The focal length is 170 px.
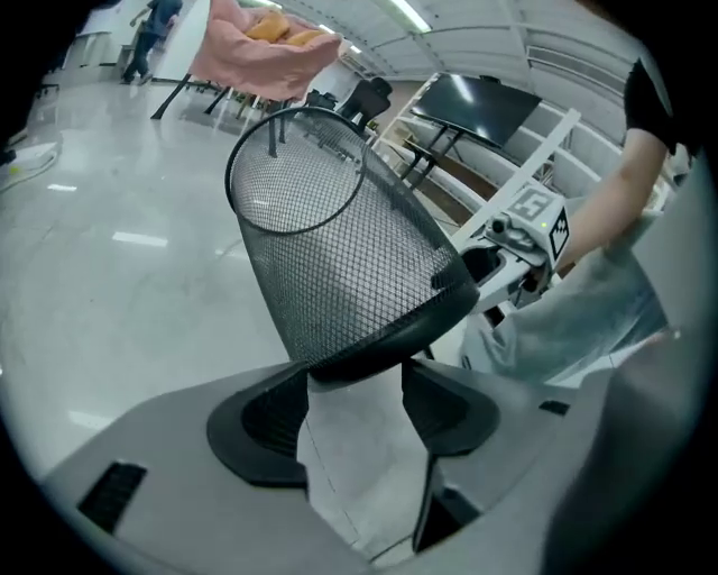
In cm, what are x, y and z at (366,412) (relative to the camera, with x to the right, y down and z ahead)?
(1.2, 17.5, 19.6)

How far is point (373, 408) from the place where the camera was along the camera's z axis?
0.676ft

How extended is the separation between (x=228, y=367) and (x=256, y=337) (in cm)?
4.7

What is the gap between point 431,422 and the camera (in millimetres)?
61

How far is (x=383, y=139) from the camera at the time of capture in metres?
2.044

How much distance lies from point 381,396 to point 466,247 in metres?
0.254

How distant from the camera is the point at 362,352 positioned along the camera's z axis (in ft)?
0.248

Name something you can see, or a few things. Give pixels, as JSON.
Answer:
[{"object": "black mesh wastebasket", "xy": [337, 258]}]

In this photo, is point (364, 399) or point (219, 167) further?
point (219, 167)

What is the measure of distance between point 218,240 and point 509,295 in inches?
15.76

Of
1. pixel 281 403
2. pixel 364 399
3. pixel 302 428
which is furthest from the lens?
pixel 364 399

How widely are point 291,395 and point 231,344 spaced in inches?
5.37

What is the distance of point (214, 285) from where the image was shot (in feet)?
0.585

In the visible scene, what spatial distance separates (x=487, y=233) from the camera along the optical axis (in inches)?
8.23

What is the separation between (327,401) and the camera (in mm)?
179

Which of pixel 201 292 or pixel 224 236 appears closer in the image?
pixel 201 292

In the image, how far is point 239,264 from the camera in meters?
0.220

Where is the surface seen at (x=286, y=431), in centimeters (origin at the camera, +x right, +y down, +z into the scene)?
(-3.5, 7.3, 6.3)
